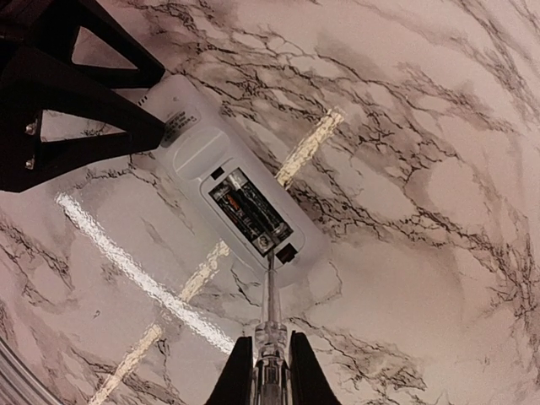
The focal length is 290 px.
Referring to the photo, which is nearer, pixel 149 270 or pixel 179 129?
pixel 179 129

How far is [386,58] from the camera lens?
17.6 centimetres

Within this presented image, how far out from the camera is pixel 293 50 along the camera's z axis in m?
0.175

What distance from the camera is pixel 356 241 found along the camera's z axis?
17.4cm

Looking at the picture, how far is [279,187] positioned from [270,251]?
0.115ft

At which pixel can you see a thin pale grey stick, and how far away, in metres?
[270, 294], 0.117 metres

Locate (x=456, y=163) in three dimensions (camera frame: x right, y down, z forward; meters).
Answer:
(0.138, -0.026, 0.176)

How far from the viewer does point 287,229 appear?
0.502 ft

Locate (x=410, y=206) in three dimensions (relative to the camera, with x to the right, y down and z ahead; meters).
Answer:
(0.096, 0.004, 0.175)

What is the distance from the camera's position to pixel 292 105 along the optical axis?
6.85 inches

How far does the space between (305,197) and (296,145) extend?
32 millimetres

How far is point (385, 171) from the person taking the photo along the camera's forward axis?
17.5 centimetres

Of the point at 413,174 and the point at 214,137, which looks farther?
the point at 413,174

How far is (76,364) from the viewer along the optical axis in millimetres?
168

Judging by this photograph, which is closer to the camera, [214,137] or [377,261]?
[214,137]

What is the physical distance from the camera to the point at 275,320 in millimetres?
104

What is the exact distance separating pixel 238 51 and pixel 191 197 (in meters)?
0.101

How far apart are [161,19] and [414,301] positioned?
0.877 ft
